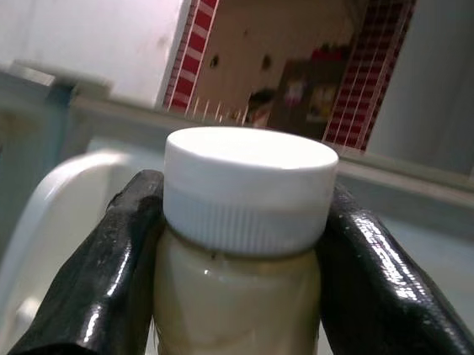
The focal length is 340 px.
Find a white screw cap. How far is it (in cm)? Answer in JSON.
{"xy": [248, 192], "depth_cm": 5.8}
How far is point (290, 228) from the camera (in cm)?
6.1
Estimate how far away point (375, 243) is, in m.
0.063
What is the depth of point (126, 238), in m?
0.063
